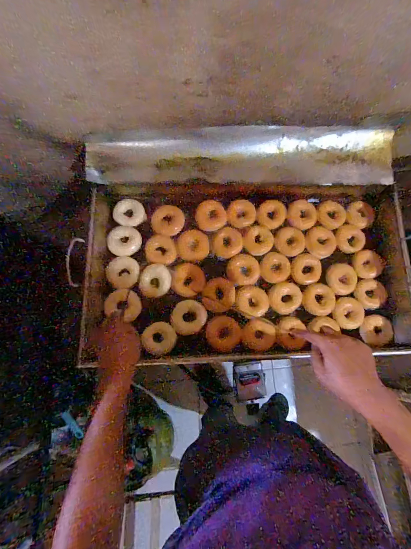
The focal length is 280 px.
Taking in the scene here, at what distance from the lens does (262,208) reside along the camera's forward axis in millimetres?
845

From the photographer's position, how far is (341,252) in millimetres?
834

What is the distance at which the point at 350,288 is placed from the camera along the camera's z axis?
0.79 m

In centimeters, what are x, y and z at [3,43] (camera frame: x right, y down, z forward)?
(-37.8, -43.7, 56.4)

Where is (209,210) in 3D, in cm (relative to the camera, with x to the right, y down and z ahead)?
(1.5, -19.4, 85.2)

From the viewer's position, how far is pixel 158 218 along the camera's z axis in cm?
85.7

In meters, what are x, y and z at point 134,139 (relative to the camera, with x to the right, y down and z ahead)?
(-0.187, -0.360, 0.771)

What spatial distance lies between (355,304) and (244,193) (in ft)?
1.49

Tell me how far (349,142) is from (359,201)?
18.0cm

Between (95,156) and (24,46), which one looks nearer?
(24,46)

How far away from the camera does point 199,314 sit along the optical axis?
0.81m

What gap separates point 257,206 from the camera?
2.773 ft

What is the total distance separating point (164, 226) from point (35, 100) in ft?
1.32

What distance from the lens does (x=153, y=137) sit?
775 mm

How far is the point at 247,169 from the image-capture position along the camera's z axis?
80.6 cm

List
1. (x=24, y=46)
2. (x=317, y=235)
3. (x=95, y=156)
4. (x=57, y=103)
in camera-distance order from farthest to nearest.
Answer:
(x=317, y=235) → (x=95, y=156) → (x=57, y=103) → (x=24, y=46)

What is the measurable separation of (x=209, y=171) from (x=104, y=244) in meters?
0.36

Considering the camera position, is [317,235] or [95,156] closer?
[95,156]

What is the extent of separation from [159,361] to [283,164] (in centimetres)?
63.8

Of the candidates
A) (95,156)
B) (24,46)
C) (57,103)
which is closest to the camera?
(24,46)

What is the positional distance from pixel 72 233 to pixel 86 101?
1.024ft

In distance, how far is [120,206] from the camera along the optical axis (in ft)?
2.76

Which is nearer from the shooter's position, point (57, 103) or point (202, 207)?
point (57, 103)
